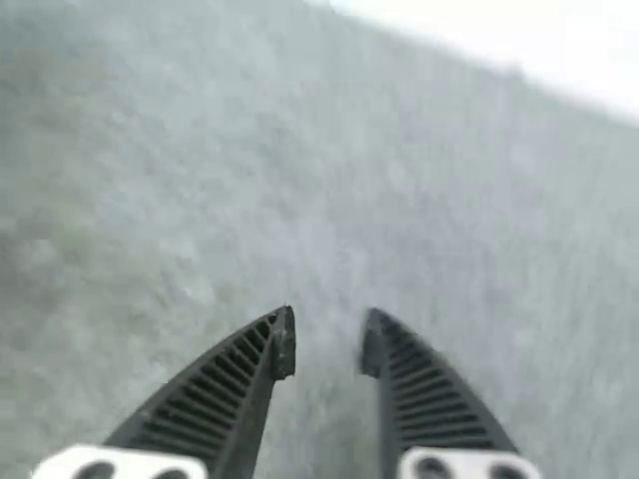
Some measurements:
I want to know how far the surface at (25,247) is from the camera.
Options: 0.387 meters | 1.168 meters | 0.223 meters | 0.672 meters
0.223 meters

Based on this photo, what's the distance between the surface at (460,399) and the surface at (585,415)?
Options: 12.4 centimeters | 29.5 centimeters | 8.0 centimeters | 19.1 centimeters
19.1 centimeters

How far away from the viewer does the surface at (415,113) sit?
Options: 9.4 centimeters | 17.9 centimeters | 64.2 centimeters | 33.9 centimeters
33.9 centimeters

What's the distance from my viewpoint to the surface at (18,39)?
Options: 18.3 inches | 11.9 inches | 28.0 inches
11.9 inches

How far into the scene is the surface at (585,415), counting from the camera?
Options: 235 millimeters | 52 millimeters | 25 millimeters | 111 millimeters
235 millimeters

